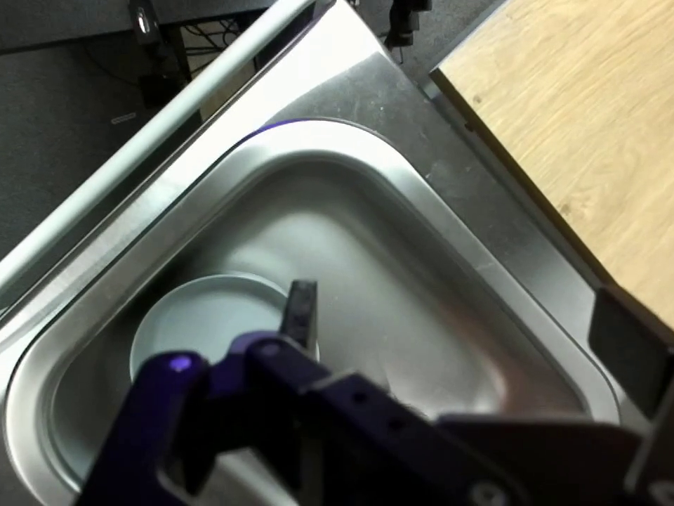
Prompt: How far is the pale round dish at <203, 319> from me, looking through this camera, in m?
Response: Somewhere near 0.549 m.

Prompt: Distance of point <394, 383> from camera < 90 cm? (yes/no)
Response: Yes.

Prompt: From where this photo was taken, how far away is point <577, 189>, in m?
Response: 0.489 m or so.

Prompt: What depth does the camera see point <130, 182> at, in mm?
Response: About 433 mm.

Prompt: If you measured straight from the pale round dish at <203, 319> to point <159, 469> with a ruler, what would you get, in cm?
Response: They're about 48.2 cm apart.

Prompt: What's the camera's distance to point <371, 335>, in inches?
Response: The camera is 23.1 in from point <371, 335>.

